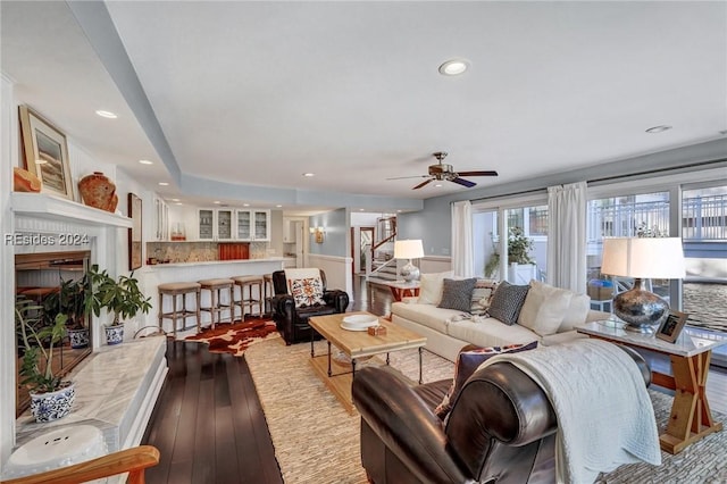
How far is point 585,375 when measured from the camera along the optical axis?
1146 mm

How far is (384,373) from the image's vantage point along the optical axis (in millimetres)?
1679

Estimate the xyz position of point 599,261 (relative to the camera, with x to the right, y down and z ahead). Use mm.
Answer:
(3474, 293, 4766)

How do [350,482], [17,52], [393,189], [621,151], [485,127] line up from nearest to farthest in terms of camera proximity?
[17,52] → [350,482] → [485,127] → [621,151] → [393,189]

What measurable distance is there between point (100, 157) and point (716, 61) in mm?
4619

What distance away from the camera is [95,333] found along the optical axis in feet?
9.59

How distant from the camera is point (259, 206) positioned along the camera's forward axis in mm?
6617

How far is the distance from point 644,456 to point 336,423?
1.89m

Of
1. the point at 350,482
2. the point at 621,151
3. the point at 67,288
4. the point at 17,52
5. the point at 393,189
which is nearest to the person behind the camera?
the point at 17,52

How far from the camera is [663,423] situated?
95.9 inches

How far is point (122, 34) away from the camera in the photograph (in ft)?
5.32

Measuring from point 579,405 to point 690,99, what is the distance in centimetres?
279

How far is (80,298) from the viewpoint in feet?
8.48

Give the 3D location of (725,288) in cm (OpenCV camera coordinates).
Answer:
(407, 52, 364)

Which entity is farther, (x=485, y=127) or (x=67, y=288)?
(x=485, y=127)

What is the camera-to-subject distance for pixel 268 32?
5.31ft

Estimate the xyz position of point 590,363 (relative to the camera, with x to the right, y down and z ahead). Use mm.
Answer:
(841, 449, 1200)

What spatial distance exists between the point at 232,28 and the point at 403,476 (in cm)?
228

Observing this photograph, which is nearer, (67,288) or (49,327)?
(49,327)

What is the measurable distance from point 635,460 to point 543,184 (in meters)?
4.90

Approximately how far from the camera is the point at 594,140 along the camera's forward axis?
137 inches

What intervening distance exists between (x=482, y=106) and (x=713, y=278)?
3.64 meters

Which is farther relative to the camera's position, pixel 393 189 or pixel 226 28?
pixel 393 189
